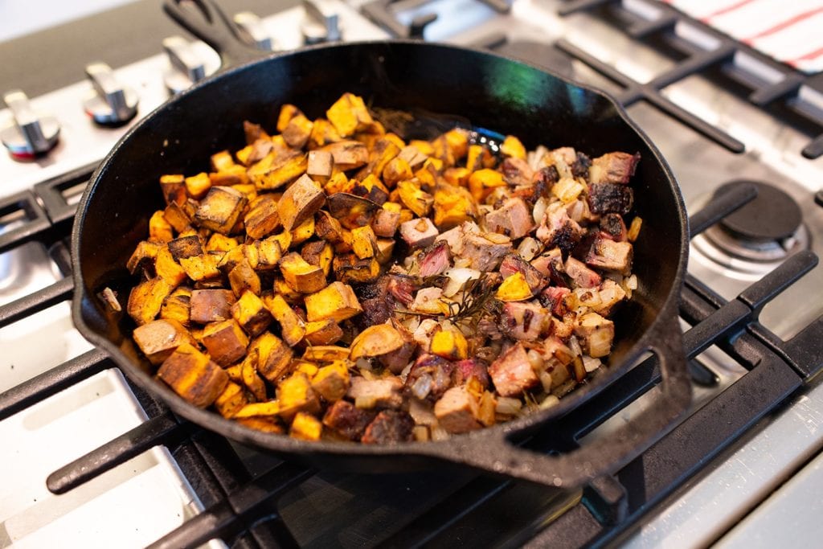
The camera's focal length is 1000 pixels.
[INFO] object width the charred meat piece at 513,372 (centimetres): 2.5
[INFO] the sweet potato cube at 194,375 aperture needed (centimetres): 2.5
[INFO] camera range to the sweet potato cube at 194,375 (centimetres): 50.7
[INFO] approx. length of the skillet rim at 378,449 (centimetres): 27.6
